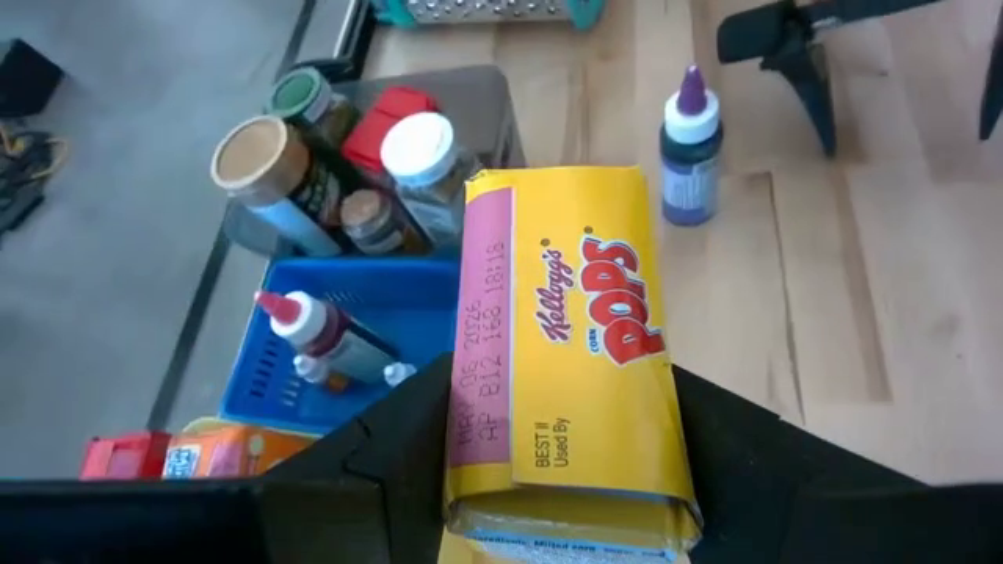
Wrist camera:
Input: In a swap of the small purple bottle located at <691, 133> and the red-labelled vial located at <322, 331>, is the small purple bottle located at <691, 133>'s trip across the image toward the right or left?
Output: left
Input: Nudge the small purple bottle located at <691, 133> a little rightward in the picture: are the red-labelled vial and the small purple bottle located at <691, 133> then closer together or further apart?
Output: further apart
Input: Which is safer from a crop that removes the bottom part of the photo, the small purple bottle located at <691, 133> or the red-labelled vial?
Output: the small purple bottle
